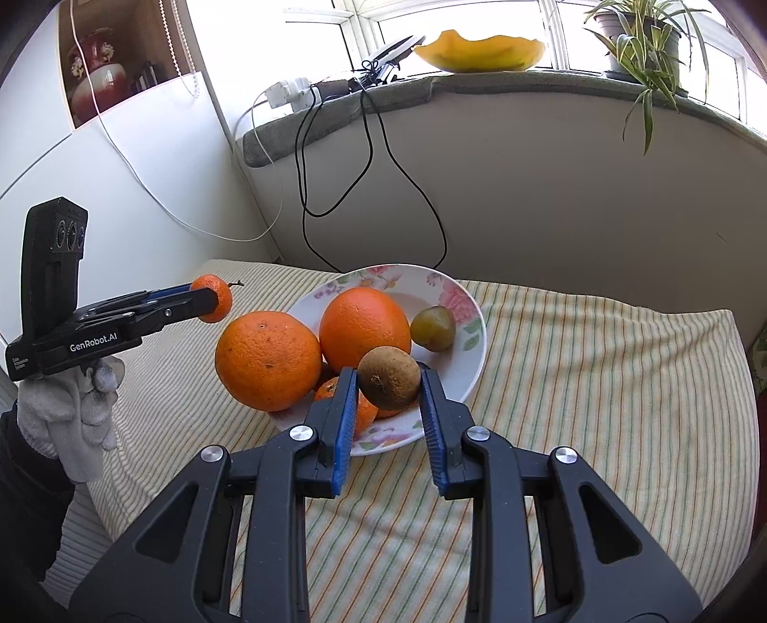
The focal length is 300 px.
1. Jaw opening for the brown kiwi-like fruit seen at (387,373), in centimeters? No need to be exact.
3 centimeters
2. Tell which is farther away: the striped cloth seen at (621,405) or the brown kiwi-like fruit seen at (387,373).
The striped cloth
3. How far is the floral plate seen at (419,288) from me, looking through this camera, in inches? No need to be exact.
10 inches
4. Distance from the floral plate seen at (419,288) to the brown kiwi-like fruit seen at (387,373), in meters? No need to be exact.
0.15 meters
